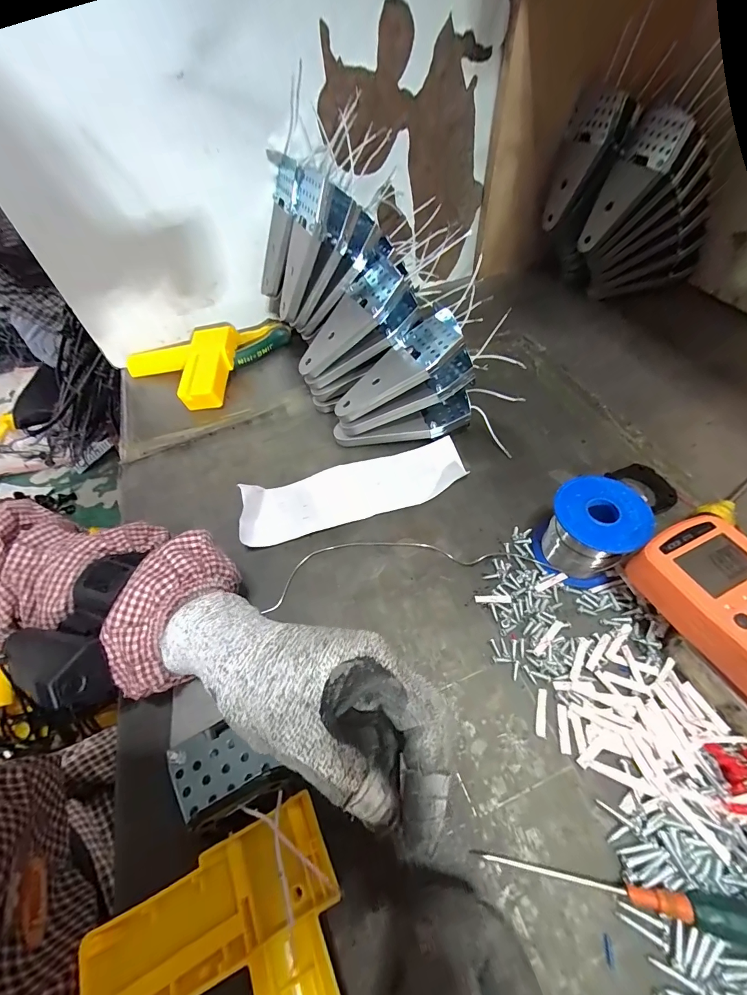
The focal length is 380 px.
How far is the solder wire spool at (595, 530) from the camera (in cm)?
28.9
